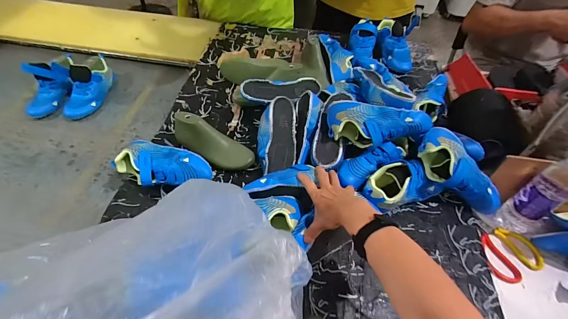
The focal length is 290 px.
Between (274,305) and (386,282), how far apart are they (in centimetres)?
16.7

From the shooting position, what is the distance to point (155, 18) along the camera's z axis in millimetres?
1087

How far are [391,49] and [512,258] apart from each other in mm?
676

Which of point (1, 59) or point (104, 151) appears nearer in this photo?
point (104, 151)

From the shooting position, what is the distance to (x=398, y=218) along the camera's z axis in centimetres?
61.7

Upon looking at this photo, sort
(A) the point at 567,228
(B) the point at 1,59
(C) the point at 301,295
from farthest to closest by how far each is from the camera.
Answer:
(B) the point at 1,59
(A) the point at 567,228
(C) the point at 301,295

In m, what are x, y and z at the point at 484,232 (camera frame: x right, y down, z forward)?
(0.422, 0.155, 0.613)

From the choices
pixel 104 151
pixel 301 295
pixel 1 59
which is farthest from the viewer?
pixel 1 59

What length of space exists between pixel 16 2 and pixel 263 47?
3.187 feet

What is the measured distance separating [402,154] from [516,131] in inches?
10.84

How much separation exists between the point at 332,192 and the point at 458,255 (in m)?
0.293

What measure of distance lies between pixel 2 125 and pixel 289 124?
2.591 feet

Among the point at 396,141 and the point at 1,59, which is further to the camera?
the point at 1,59

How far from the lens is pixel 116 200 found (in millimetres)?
614

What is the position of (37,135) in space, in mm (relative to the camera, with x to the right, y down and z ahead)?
(-663, -65, 782)

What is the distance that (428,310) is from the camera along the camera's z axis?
11.30 inches

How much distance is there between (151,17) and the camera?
108.8 cm

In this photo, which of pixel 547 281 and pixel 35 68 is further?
pixel 35 68

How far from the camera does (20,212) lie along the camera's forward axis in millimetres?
654

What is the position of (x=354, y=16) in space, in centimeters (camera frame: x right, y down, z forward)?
(28.5, -57.9, 117.0)

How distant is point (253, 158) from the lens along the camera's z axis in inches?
26.74

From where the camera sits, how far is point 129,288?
0.191m

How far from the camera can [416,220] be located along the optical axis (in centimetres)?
61.6
